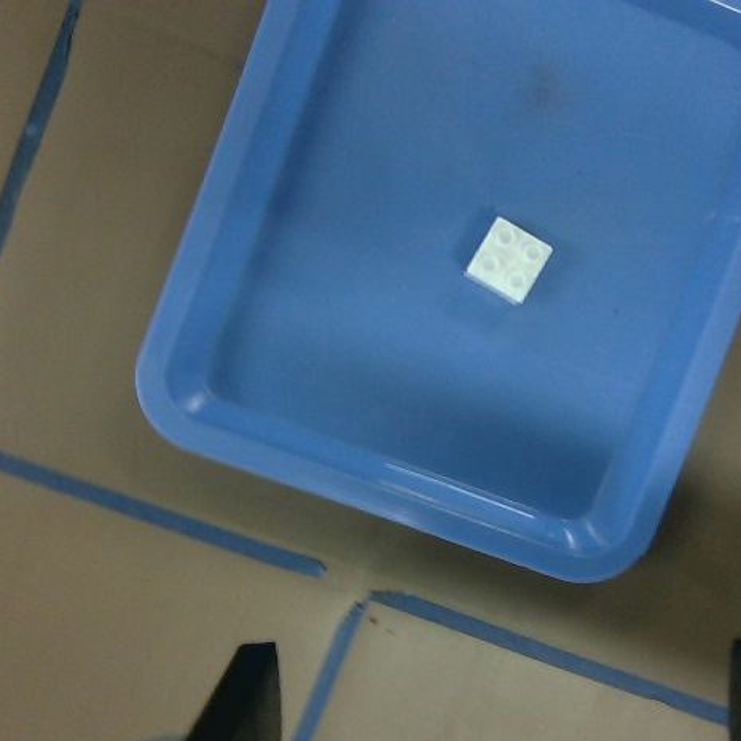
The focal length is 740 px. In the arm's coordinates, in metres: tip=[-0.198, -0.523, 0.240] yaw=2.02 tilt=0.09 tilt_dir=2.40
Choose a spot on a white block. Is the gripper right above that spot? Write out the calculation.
White block: at (512, 255)
Spot straight below the gripper: (438, 458)
Offset right in the image ≈ 0.039 m
Offset up in the image ≈ 0.109 m
Image right, in the arm's axes = (cos(yaw), sin(yaw)) = (cos(2.02), sin(2.02)) = (-0.434, 0.901)
Image up, in the arm's axes = (-sin(yaw), cos(yaw)) = (-0.901, -0.434)
Move = offset right * image right + offset up * image up = 0.039 * (-0.434, 0.901) + 0.109 * (-0.901, -0.434) = (-0.115, -0.012) m
Target = tip + move = (-0.198, -0.523) + (-0.115, -0.012) = (-0.313, -0.535) m
Length of the move = sqrt((-0.115)^2 + (-0.012)^2) = 0.116 m
Lined up (within 0.02 m)? 0.116 >= 0.02, so no
